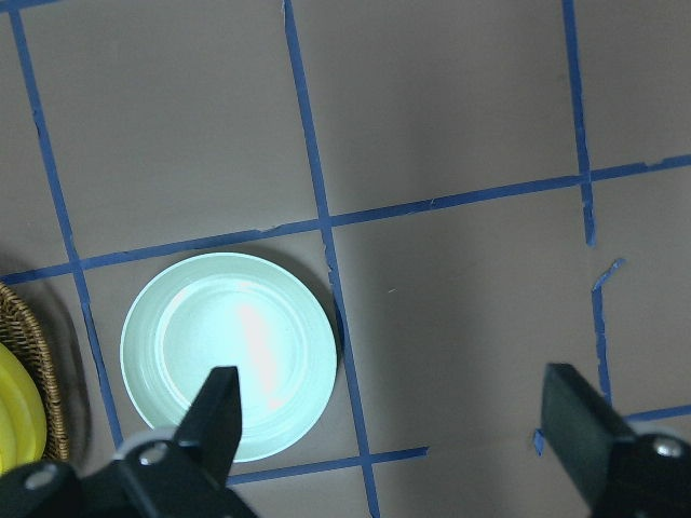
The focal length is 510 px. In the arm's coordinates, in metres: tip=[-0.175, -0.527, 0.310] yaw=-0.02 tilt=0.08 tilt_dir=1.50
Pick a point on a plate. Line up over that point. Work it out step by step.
Plate: pixel (228, 354)
Where the gripper would land: (373, 257)
Error right in the image ≈ -0.138 m
Error up in the image ≈ -0.090 m
Image right, in the arm's axes = (cos(yaw), sin(yaw)) = (cos(-0.02), sin(-0.02)) = (1.000, -0.020)
Image up, in the arm's axes = (-sin(yaw), cos(yaw)) = (0.020, 1.000)
Move = error right × image right + error up × image up = -0.138 × (1.000, -0.020) + (-0.090) × (0.020, 1.000) = (-0.140, -0.087) m
Goal = tip + move = (-0.175, -0.527) + (-0.140, -0.087) = (-0.315, -0.614) m
Distance to move = √((-0.140)² + (-0.087)²) = 0.165 m
Lined up already (within 0.02 m)? 0.165 ≥ 0.02, so no
